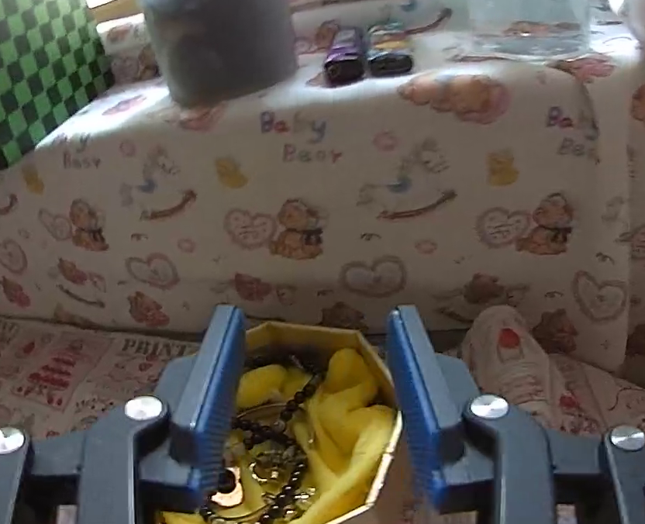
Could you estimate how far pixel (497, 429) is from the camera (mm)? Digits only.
75
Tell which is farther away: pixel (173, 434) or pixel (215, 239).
pixel (215, 239)
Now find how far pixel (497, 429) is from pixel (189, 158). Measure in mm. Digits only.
196
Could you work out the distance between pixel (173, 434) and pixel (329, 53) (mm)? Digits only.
198
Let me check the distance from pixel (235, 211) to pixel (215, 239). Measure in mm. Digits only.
23
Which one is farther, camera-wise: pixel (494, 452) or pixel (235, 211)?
pixel (235, 211)
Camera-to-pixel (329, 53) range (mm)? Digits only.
220
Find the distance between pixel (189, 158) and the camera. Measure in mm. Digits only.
226
